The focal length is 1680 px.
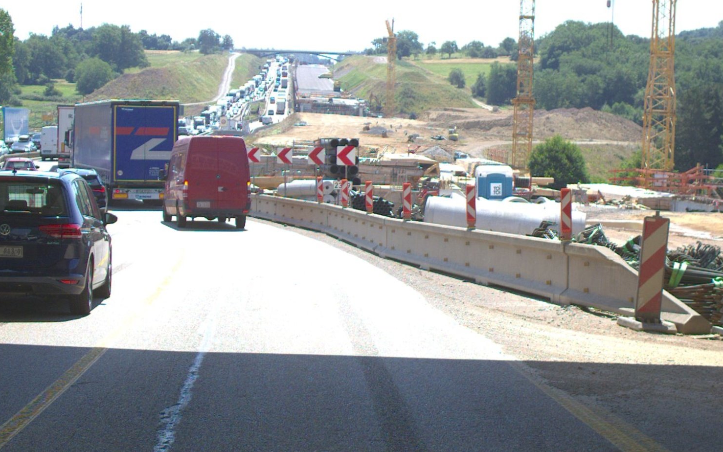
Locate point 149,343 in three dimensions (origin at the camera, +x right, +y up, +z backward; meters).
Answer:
(-2.04, -1.13, -16.13)

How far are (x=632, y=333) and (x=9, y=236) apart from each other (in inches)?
263

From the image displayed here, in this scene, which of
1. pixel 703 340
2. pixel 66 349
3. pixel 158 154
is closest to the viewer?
pixel 66 349

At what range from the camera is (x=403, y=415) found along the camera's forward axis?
37.1 ft

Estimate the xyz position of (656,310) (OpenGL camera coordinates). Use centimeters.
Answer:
(318, -91, -1812)

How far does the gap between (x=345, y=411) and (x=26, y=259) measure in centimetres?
712

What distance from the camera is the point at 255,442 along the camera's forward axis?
32.7 feet

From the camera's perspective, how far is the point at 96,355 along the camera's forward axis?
48.5ft

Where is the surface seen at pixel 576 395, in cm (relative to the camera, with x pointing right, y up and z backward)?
(161, -126, -1257)

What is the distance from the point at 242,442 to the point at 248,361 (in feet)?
15.3

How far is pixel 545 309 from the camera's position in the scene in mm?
21103

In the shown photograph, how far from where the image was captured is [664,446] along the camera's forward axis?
1011 cm

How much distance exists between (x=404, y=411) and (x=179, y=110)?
5228 centimetres

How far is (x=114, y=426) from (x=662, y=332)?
27.9ft

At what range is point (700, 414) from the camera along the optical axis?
11.6 m

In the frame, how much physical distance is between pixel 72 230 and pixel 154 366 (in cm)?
413

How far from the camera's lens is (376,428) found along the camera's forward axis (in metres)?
10.6

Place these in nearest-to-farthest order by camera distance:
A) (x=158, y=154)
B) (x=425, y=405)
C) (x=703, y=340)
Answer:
(x=425, y=405) → (x=703, y=340) → (x=158, y=154)

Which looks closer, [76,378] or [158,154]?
[76,378]

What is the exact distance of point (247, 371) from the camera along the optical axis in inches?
544

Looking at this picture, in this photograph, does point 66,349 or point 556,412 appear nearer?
point 556,412

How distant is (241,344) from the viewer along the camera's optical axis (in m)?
16.3

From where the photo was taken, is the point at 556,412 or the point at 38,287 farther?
the point at 38,287
